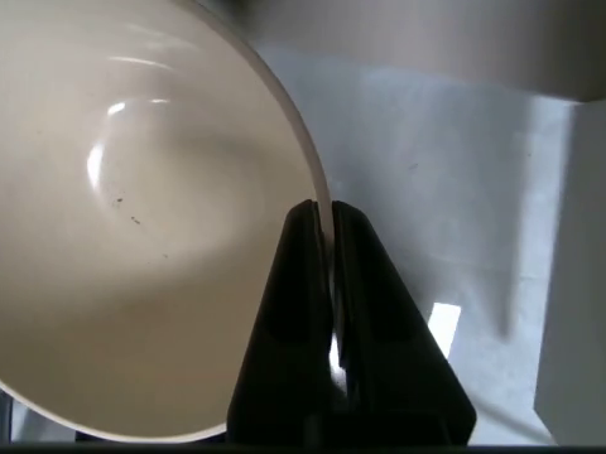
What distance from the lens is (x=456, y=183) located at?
0.661m

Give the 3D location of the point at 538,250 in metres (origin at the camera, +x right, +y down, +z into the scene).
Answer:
(0.377, 0.037, 0.666)

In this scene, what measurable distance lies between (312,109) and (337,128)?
0.166ft

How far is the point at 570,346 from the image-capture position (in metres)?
0.467

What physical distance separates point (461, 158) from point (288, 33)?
0.327 metres

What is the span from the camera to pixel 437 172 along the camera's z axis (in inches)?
26.01

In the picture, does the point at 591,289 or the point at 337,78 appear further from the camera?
the point at 337,78

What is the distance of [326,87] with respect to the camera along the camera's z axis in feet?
2.150

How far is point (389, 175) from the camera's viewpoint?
2.198 ft

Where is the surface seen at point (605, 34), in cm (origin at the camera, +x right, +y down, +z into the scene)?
(34.5, -22.0, 47.5)

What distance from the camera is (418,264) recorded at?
69.1 cm

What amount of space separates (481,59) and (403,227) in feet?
0.910

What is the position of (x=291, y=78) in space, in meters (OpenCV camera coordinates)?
(-0.019, -0.236, 0.656)

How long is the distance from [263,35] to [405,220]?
0.355m

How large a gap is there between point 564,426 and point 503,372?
23.6 centimetres

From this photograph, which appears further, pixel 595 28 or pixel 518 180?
pixel 518 180

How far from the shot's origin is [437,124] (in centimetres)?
64.7

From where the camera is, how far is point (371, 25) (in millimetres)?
511

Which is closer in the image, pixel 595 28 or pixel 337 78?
pixel 595 28

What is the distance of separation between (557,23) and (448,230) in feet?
1.037

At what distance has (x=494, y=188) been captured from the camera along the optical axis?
0.656 meters
